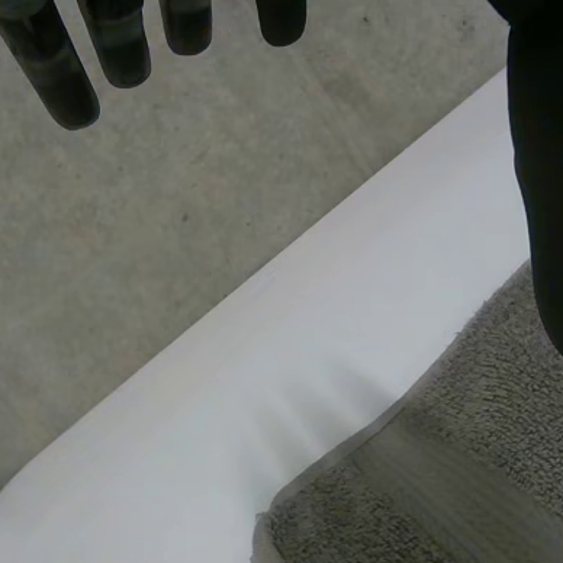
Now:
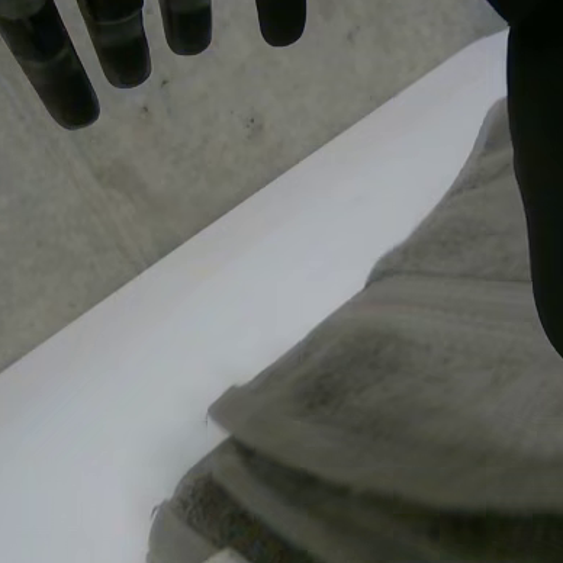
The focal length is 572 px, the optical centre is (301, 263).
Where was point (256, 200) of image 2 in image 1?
[472, 103]
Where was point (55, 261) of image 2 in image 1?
[295, 171]
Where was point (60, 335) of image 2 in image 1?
[304, 238]
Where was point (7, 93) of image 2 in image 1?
[249, 17]
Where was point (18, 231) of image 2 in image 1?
[264, 145]
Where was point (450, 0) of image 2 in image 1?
out of view
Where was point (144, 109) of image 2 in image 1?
[364, 20]
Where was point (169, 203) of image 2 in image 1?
[389, 112]
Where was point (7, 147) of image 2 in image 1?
[252, 67]
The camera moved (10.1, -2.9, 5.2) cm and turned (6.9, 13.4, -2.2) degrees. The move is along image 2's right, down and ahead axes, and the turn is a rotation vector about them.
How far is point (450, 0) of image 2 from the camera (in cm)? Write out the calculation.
In image 1: out of view, so can't triangulate
Depth by eye ≈ 88.7 cm
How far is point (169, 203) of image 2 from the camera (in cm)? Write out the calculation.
In image 1: (389, 112)
Lens distortion: small
With the camera's turn undone = (389, 112) rotated by (-6.9, -13.4, 2.2) degrees = (258, 186)
Shift in x = 258 - 169 = 89 px
Pixels from centre = 258 - 301 = -43 px
Depth = (focal length · move right - pixels from centre · move ahead) / shift = (572 · 10.1 - (-43) · 5.2) / 89 = (5777.2 - (-223.6)) / 89 = 6000.8 / 89 = 67.4 cm
